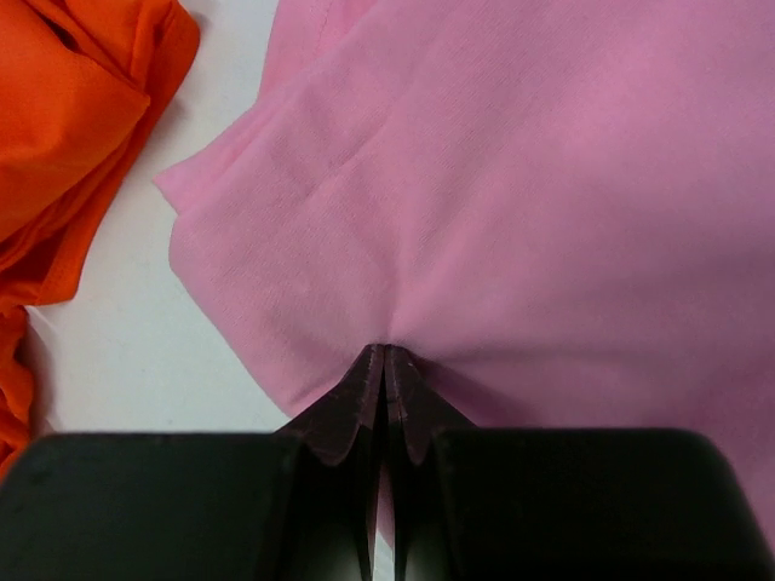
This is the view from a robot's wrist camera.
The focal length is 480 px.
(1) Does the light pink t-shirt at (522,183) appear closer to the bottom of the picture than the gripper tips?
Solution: no
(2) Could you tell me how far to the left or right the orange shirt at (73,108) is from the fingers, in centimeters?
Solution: 11.8 to the left
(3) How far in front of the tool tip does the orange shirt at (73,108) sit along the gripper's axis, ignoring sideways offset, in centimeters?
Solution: 8.5
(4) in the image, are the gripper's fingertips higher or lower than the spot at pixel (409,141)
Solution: lower
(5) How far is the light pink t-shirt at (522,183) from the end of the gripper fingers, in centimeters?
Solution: 6.5
